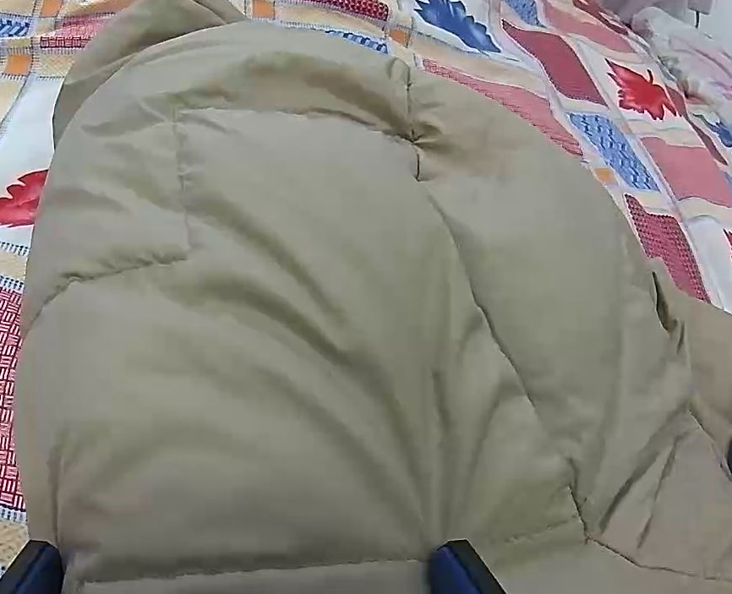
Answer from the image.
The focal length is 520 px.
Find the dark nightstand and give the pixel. I don't see a dark nightstand.
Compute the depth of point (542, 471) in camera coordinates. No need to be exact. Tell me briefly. 0.12 meters, roughly.
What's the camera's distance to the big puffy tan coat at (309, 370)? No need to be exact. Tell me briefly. 0.11 meters or so.
